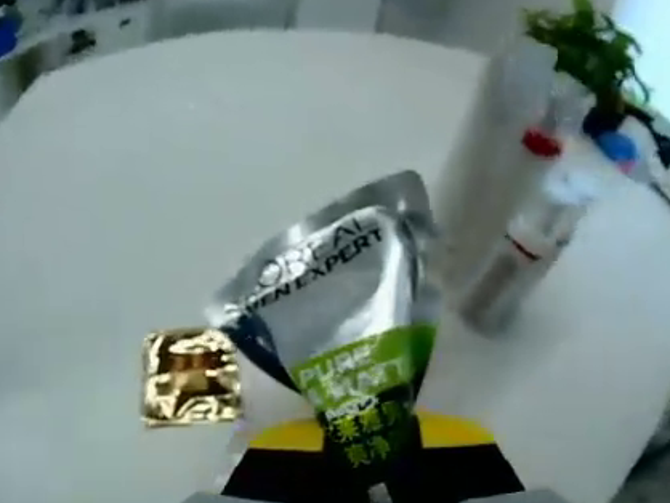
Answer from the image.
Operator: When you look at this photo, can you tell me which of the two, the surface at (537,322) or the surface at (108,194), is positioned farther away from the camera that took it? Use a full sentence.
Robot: Of the surface at (537,322) and the surface at (108,194), the one sitting further away is the surface at (108,194).
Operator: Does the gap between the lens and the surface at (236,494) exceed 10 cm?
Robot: no
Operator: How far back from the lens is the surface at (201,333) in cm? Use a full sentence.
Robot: The range from the camera to the surface at (201,333) is 20.6 cm.
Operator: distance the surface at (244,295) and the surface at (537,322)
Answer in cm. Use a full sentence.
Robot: Measured in 3D, the distance from the surface at (244,295) to the surface at (537,322) is 24.0 cm.
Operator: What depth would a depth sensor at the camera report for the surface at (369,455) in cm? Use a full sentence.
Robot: In camera coordinates, the surface at (369,455) has a depth of 8.9 cm.
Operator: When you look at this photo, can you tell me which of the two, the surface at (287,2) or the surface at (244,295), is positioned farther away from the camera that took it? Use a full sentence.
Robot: Comparing the surface at (287,2) with the surface at (244,295), the object at greater depth is the surface at (287,2).
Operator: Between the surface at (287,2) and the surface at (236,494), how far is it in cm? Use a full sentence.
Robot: The segment joining the surface at (236,494) and the surface at (287,2) has a length of 290.1 cm.
